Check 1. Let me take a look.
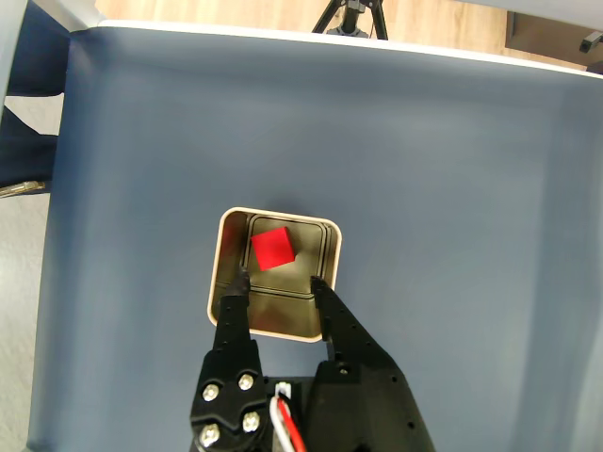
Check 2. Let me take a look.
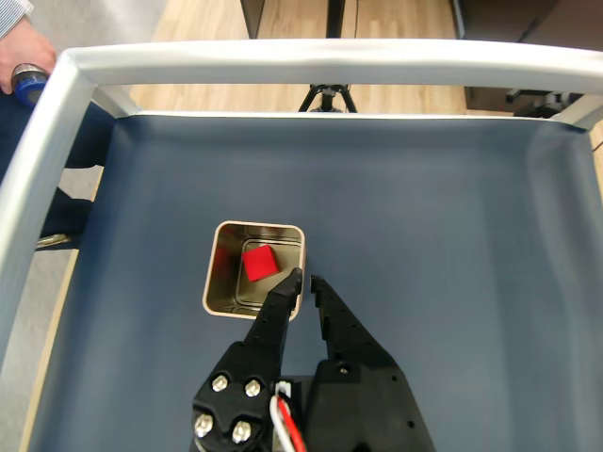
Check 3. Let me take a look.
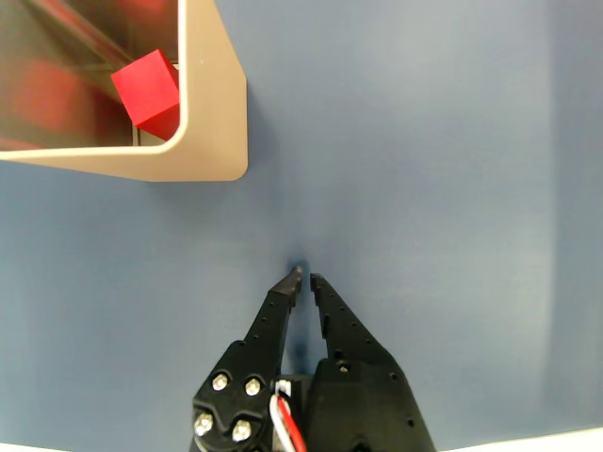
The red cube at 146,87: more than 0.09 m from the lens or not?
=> Yes
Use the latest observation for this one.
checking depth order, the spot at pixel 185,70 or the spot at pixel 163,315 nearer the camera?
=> The spot at pixel 185,70
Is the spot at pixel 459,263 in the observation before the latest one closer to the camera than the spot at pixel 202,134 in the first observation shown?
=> No
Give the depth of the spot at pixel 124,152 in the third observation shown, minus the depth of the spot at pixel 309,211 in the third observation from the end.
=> -0.156 m
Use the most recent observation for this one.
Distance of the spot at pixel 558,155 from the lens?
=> About 0.156 m
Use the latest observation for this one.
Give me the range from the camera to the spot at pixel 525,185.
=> About 0.157 m
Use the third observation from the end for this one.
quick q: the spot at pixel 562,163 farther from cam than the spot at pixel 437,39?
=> No
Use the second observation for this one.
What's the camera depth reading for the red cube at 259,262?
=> About 0.255 m
